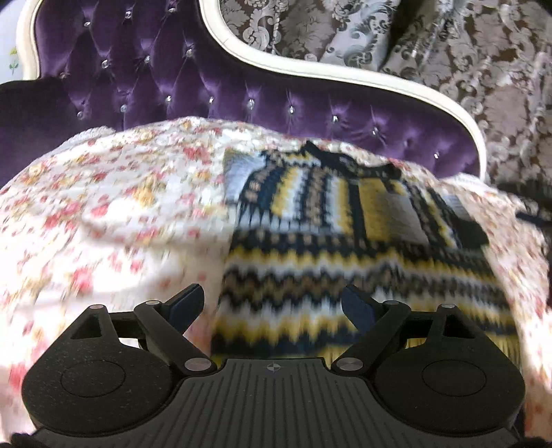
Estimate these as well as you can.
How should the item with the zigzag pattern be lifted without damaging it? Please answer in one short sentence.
Grip a broad fold of the fabric gently and lift it slowly, so that the knit is neither snagged nor stretched.
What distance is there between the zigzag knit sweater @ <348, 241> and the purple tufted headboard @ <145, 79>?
51.0 cm
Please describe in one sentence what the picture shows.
The picture shows a dark sweater with yellow and pale zigzag bands laid out on a bed with a floral cover and a purple tufted headboard, with black gripper fingers in the foreground.
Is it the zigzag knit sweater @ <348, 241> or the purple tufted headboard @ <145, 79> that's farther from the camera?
The purple tufted headboard
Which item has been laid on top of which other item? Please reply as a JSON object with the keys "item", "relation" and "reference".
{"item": "zigzag-patterned sweater", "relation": "on", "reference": "floral bedspread"}
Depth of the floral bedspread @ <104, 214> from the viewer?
22.2 cm
